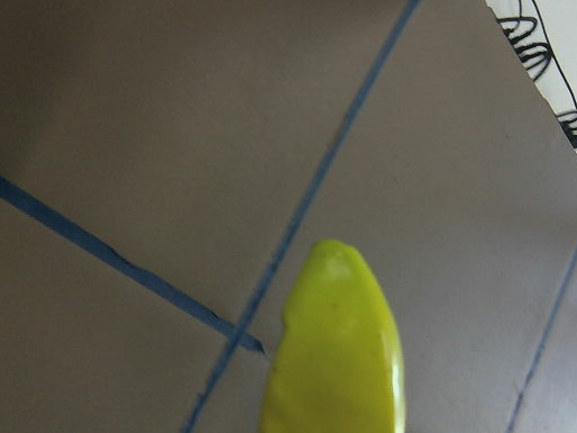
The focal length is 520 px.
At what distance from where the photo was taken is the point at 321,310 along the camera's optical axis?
13.6cm

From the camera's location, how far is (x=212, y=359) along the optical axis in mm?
373

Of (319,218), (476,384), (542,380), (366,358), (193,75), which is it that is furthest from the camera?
(542,380)

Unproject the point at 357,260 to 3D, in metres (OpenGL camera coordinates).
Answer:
(0.020, -0.013, -0.153)

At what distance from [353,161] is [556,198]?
1.095ft

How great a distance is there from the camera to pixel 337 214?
0.433 m

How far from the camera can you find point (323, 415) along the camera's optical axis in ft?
0.399

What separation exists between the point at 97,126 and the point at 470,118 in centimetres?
36.8

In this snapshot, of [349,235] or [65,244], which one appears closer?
[65,244]

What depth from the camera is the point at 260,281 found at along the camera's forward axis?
1.290 feet

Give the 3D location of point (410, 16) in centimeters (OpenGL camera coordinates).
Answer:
(10.8, 17.7, -46.5)

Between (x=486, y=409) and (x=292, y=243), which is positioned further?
(x=486, y=409)

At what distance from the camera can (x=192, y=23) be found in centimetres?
34.5

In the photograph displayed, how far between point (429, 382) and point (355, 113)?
277 mm

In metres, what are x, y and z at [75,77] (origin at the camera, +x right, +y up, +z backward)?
(-0.125, 0.082, -0.306)

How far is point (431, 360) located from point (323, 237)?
0.192 meters

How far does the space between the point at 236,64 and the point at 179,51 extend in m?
0.043

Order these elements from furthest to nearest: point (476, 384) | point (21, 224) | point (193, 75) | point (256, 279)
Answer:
1. point (476, 384)
2. point (256, 279)
3. point (193, 75)
4. point (21, 224)

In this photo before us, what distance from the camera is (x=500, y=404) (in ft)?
1.953

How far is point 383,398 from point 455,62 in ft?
1.471

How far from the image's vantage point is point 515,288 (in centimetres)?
59.7

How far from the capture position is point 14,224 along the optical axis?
29.2 centimetres

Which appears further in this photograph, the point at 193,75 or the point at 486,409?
the point at 486,409
